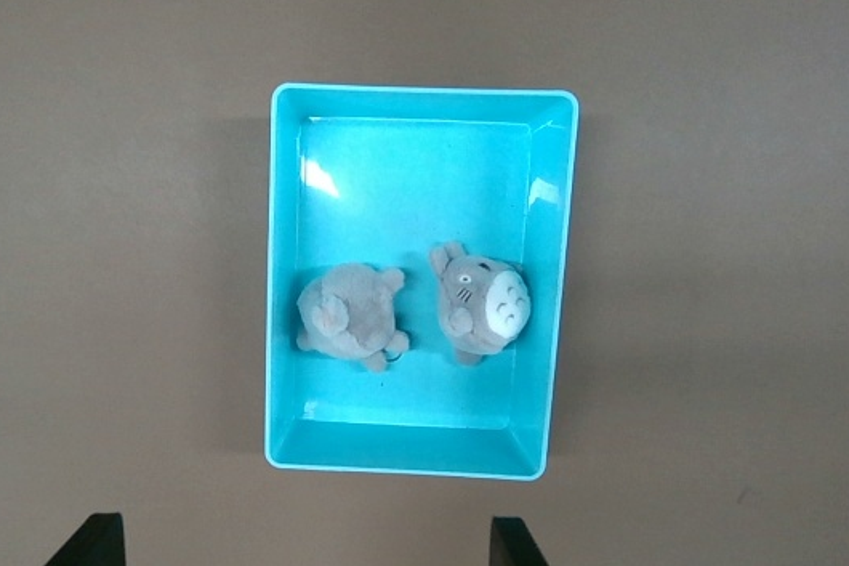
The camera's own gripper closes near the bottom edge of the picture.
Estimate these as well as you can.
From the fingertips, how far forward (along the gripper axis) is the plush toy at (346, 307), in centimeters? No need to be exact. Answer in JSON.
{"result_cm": 39}

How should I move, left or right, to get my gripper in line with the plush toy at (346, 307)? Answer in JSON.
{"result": "right"}

